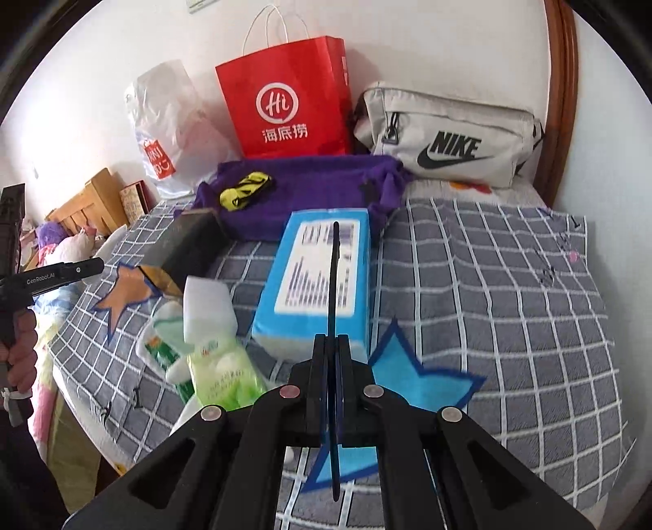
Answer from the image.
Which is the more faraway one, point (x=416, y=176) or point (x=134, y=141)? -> point (x=134, y=141)
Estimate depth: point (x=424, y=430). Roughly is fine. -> approx. 63 mm
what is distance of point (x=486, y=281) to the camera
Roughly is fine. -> approx. 247 mm
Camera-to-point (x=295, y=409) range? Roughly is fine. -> approx. 73 mm
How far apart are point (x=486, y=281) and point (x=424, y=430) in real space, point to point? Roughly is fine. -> approx. 239 mm
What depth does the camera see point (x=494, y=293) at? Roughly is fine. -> approx. 234 mm
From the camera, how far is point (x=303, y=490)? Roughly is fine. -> approx. 143 mm
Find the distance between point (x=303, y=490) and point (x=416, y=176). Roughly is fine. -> approx. 486 mm
